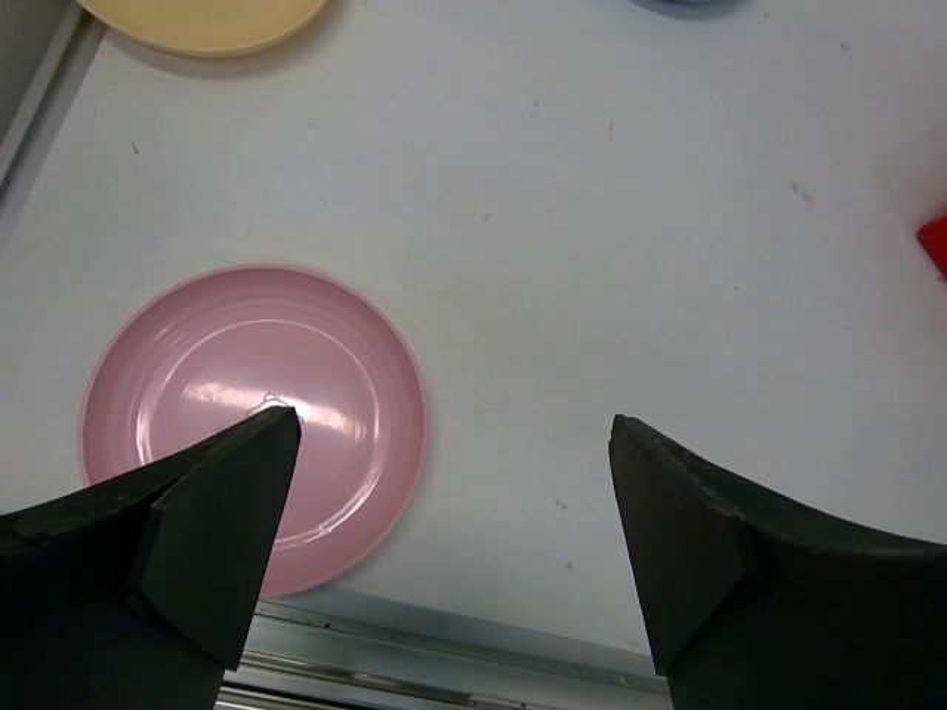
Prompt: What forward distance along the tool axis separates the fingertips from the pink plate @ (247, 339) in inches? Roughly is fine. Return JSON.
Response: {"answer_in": 6}

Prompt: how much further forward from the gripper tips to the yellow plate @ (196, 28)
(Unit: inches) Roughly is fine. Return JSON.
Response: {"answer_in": 14}

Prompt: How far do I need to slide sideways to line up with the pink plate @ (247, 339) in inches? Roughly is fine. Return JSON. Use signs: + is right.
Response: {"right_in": -5}

